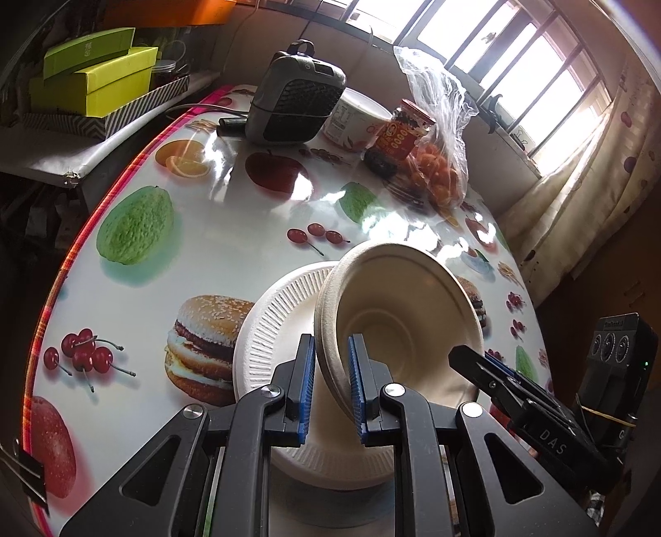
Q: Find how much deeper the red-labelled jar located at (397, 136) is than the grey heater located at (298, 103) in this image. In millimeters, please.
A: 88 millimetres.
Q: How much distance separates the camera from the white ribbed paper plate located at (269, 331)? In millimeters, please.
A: 162 millimetres.
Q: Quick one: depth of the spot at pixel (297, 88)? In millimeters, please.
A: 233 millimetres.
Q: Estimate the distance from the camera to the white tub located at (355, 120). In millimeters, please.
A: 353 millimetres.
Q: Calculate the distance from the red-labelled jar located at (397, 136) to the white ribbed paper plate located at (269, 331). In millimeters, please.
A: 345 millimetres.
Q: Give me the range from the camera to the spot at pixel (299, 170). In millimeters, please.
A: 309 millimetres.
